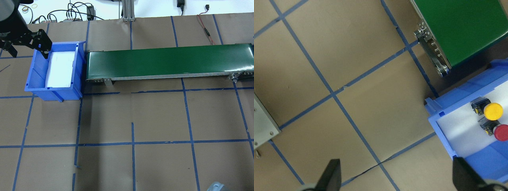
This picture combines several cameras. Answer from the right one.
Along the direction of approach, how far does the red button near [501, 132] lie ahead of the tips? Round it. 9in
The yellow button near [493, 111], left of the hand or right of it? right
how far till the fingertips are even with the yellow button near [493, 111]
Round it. 9in
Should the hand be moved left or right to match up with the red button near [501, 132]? right
